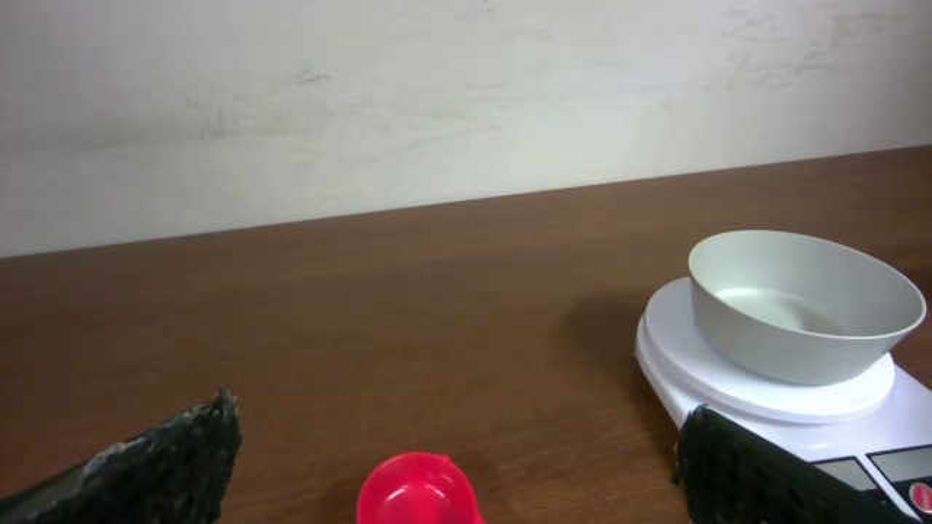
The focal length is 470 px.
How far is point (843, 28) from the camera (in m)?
0.613
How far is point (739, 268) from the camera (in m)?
0.342
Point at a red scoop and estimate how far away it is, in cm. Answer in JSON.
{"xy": [415, 492], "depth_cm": 25.2}
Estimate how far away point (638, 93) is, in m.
0.609
